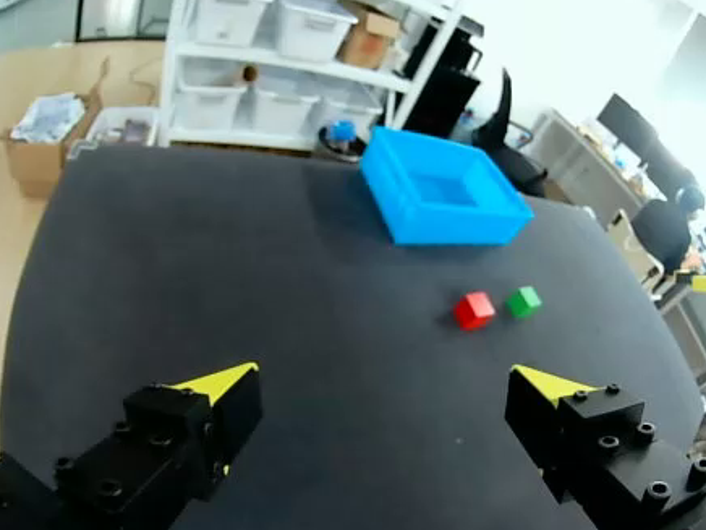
How far is point (201, 117) located from point (671, 292), in feet? 10.2 ft.
how far away is point (348, 190) from the camera in this shot
Use feet. 1.5 ft.
How far off is point (201, 117) from whoever took this picture, in feet? 4.3 ft.
What distance is point (140, 47) from the camera at, in feet? 6.6 ft.
Give me the depth of point (455, 402). Use feet. 1.0 ft.
